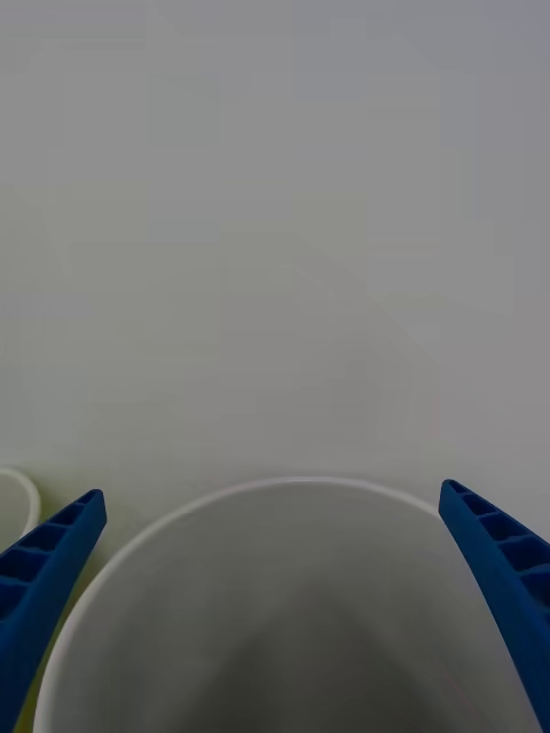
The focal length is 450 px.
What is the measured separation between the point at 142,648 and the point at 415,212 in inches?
10.54

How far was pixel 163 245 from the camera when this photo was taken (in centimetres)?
24.2

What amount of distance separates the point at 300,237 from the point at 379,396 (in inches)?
3.97

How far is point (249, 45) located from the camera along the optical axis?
0.198 metres

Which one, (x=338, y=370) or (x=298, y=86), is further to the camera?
(x=338, y=370)

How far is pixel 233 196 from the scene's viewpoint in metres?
0.226

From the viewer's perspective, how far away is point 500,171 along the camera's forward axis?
204 mm

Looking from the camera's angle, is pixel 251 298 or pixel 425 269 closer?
pixel 425 269

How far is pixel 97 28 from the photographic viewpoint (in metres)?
0.203

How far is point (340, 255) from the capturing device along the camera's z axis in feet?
0.756

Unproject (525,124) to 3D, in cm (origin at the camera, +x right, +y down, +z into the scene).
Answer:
(11.0, -10.7, 19.5)

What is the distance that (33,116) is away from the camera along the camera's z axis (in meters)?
0.223

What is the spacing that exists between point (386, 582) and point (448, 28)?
0.289m

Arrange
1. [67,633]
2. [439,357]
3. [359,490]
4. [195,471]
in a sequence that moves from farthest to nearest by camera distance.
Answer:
[195,471], [359,490], [439,357], [67,633]

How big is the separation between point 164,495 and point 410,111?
0.275 m

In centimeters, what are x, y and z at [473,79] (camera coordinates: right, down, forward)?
(8.6, -12.4, 19.1)

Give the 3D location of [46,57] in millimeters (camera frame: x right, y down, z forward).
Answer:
(-108, -147, 211)

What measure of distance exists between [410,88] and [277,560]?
276 millimetres

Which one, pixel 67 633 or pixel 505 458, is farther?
pixel 505 458

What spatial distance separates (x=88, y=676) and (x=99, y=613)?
2.6 centimetres

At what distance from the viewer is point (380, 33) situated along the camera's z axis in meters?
0.189

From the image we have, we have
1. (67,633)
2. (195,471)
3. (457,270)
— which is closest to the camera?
(67,633)

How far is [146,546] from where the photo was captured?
9.99 inches
